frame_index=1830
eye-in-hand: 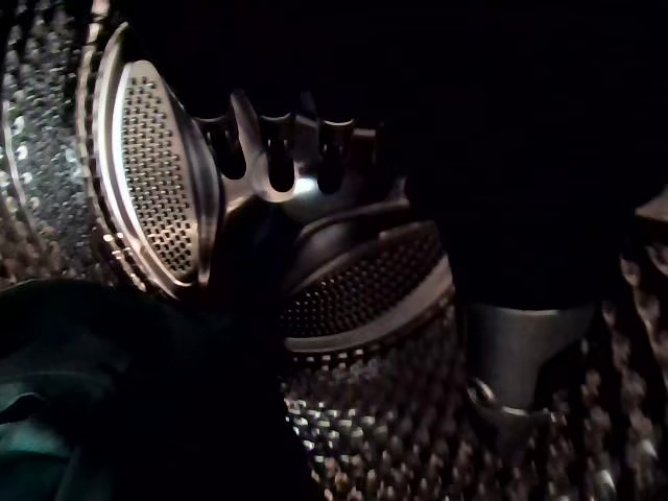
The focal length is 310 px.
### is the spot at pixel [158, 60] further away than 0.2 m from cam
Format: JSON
{"value": false}

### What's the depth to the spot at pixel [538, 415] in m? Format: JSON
{"value_m": 0.094}

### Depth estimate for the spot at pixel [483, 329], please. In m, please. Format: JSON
{"value_m": 0.086}

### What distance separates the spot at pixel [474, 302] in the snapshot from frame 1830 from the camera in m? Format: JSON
{"value_m": 0.086}

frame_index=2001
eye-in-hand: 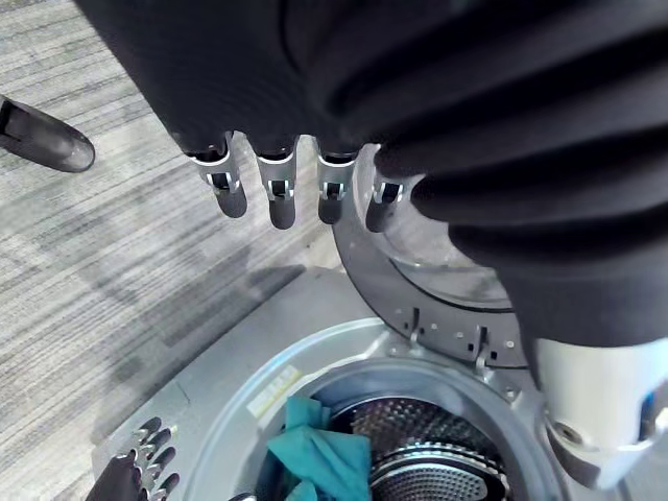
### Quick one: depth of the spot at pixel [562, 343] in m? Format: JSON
{"value_m": 0.070}

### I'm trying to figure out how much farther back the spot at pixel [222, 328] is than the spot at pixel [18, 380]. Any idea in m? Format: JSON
{"value_m": 0.187}

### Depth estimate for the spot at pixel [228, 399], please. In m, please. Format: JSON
{"value_m": 0.489}

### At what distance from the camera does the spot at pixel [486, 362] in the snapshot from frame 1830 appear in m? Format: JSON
{"value_m": 0.087}

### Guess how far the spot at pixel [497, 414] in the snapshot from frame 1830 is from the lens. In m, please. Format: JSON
{"value_m": 0.096}

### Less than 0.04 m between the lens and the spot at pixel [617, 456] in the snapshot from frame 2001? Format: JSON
{"value": false}

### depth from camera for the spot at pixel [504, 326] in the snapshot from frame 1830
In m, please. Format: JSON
{"value_m": 0.081}

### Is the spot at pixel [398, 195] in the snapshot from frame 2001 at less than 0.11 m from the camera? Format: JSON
{"value": false}

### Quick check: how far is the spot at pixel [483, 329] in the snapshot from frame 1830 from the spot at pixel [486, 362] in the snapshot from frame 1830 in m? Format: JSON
{"value_m": 0.009}

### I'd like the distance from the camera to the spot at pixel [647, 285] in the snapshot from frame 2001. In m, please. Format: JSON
{"value_m": 0.049}

